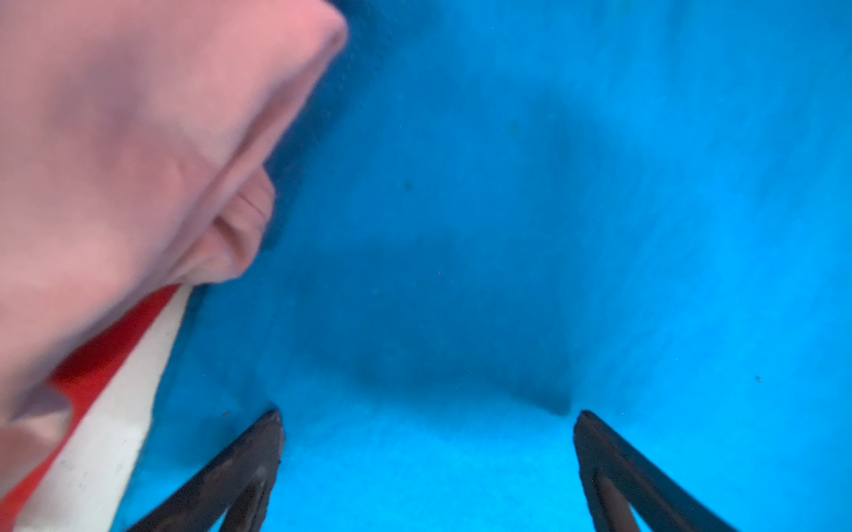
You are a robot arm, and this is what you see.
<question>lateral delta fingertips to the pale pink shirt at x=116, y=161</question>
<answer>4.4 cm left</answer>
